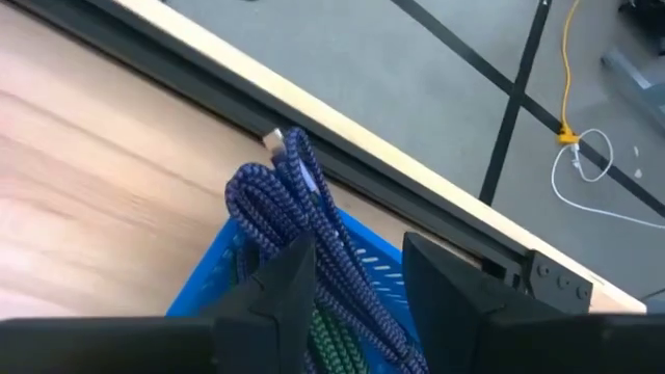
Query: For this image, determine the depth of the blue bin at <208, 281>. Spell it out.
Result: twelve centimetres
Query: camera to pixel <270, 301> distance pls
Spell it out.
Result: six centimetres
Query: Report the point-to-point distance between the blue bin at <208, 281> and pixel <397, 76>. Spell it out.
Result: one hundred twenty-six centimetres
